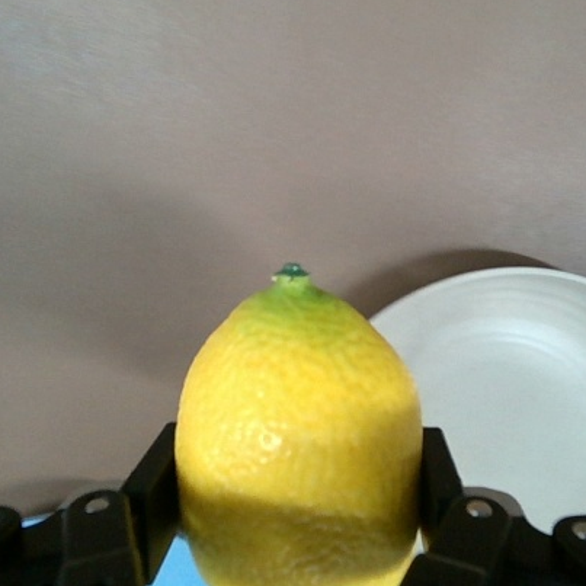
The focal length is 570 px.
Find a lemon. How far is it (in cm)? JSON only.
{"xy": [300, 416], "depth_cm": 11.7}
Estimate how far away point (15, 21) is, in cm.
23.7
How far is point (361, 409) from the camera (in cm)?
12.1
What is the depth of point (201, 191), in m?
0.255
